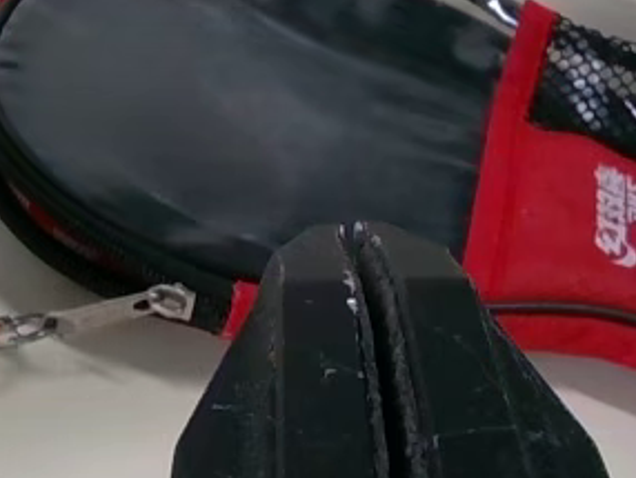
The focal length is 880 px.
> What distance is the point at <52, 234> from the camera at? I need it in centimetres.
20.0 centimetres
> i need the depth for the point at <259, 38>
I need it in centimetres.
25.8 centimetres
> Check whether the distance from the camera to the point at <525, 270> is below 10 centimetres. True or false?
False
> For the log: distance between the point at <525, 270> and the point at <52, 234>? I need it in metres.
0.114 metres
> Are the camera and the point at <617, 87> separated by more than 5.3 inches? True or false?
True
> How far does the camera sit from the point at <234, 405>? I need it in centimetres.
7.0 centimetres
